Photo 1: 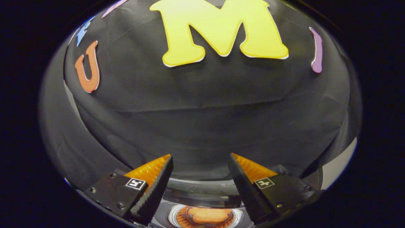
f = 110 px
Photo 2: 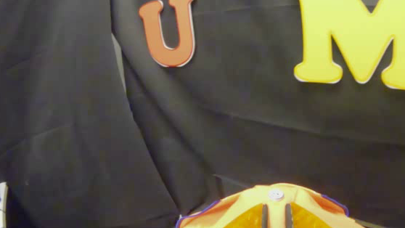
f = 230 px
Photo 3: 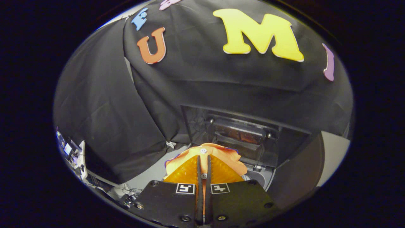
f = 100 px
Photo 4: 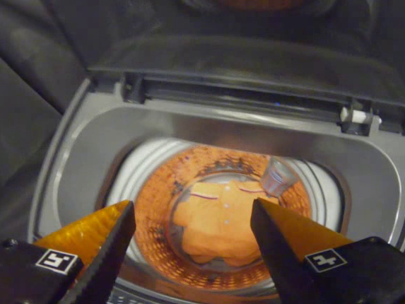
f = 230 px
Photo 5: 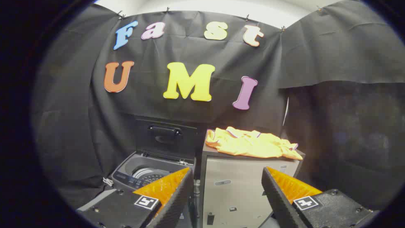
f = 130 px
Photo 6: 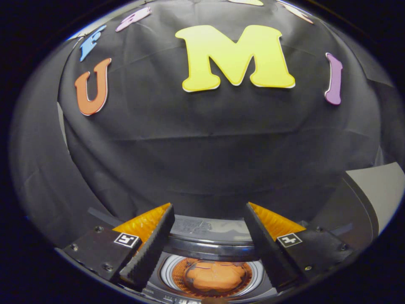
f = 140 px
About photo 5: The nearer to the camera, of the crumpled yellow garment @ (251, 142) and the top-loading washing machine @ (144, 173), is the crumpled yellow garment.
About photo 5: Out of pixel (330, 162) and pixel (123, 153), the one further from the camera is pixel (123, 153).
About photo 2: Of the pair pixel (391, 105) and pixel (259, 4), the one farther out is pixel (259, 4).
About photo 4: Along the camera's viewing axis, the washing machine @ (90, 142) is 23.0 centimetres out.
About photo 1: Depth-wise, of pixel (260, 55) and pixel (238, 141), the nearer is pixel (260, 55).
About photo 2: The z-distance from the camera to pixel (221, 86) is 73.2 centimetres.
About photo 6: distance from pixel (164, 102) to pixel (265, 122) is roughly 34.2 centimetres
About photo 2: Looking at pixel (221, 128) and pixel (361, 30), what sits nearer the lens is pixel (361, 30).
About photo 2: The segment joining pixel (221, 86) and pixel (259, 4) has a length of 31.6 centimetres.
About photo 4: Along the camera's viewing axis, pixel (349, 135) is 16.0 centimetres out.
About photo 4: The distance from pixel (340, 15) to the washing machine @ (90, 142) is 27.3 centimetres.
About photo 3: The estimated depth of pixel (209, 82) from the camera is 51.8 centimetres.
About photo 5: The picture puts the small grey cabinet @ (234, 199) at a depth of 41.2 centimetres.
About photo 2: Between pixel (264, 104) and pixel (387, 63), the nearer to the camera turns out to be pixel (387, 63).
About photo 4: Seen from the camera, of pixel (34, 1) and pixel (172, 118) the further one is pixel (34, 1).
